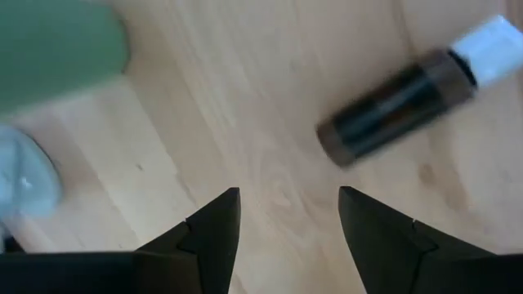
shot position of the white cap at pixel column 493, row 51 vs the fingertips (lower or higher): higher
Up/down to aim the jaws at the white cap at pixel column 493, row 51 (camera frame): up
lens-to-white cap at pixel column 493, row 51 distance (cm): 13
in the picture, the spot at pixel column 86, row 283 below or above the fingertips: below
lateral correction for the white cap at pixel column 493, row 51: right
